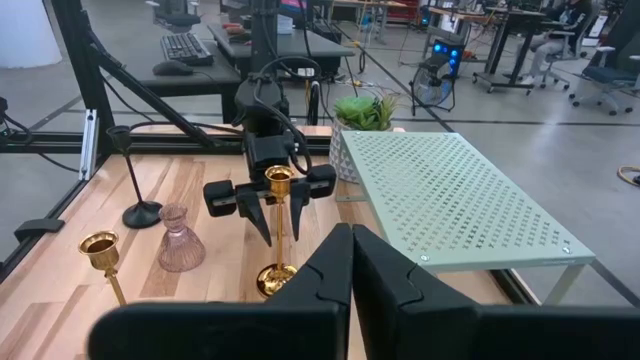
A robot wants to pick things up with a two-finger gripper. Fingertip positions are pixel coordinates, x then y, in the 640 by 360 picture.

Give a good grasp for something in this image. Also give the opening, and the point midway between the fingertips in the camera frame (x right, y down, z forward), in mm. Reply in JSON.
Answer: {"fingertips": [[157, 237], [192, 215]], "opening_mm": 60, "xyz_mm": [-212, 65, 475]}

